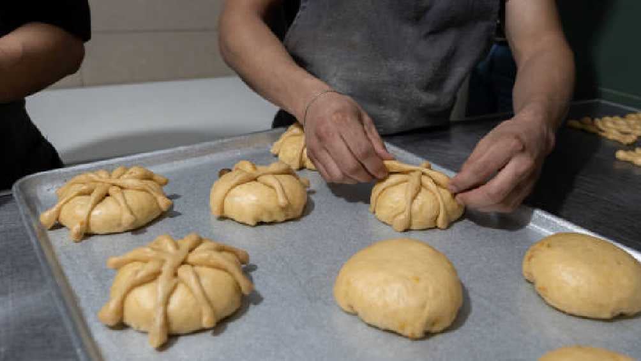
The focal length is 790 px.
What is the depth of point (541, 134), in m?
0.82
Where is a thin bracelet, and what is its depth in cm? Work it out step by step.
Location: (315, 100)
Endpoints: (302, 115), (333, 89)
Span in the image = sqrt((333 - 302)^2 + (115 - 89)^2) = 40 px
Real span: about 4.3 cm
Depth = focal length * real span / span in the image = 790 * 4.3 / 40 = 84.9 cm
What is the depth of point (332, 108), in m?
0.82
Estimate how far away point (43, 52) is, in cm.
84.8
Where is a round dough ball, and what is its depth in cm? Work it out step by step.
Location: (401, 287)
Endpoints: (338, 277), (462, 298)
Span in the image = sqrt((462 - 338)^2 + (298 - 277)^2) = 126 px
Real span: about 10.8 cm
Depth = focal length * real span / span in the image = 790 * 10.8 / 126 = 67.7 cm
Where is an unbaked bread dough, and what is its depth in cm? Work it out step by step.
Location: (176, 286)
Endpoints: (98, 313), (248, 260)
Span in the image = sqrt((248 - 98)^2 + (313 - 260)^2) = 159 px
Real span: about 13.5 cm
Depth = focal length * real span / span in the image = 790 * 13.5 / 159 = 67.1 cm
